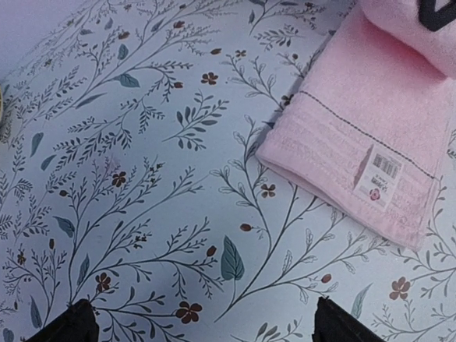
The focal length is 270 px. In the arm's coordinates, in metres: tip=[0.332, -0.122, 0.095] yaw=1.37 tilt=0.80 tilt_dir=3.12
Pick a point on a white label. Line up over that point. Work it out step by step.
White label: at (376, 185)
Where the gripper would land: (227, 296)
Gap right in the image ≈ 0.120 m
Gap up in the image ≈ 0.074 m
Image right, in the arm's axes = (cos(yaw), sin(yaw)) = (cos(1.37), sin(1.37)) = (0.199, 0.980)
Image up, in the arm's axes = (-sin(yaw), cos(yaw)) = (-0.980, 0.199)
Move = gap right * image right + gap up * image up = 0.120 * (0.199, 0.980) + 0.074 * (-0.980, 0.199) = (-0.049, 0.132) m
Goal = tip + move = (0.332, -0.122) + (-0.049, 0.132) = (0.283, 0.010) m
Distance to move = sqrt((-0.049)^2 + 0.132^2) = 0.141 m
Lined up already (within 0.02 m)? 0.141 >= 0.02, so no
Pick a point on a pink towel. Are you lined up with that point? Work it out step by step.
Pink towel: at (359, 138)
Where the gripper would land: (227, 296)
Gap right in the image ≈ 0.113 m
Gap up in the image ≈ 0.115 m
Image right, in the arm's axes = (cos(yaw), sin(yaw)) = (cos(1.37), sin(1.37)) = (0.199, 0.980)
Image up, in the arm's axes = (-sin(yaw), cos(yaw)) = (-0.980, 0.199)
Move = gap right * image right + gap up * image up = 0.113 * (0.199, 0.980) + 0.115 * (-0.980, 0.199) = (-0.090, 0.134) m
Goal = tip + move = (0.332, -0.122) + (-0.090, 0.134) = (0.242, 0.012) m
Distance to move = sqrt((-0.090)^2 + 0.134^2) = 0.161 m
Lined up (within 0.02 m)? 0.161 >= 0.02, so no
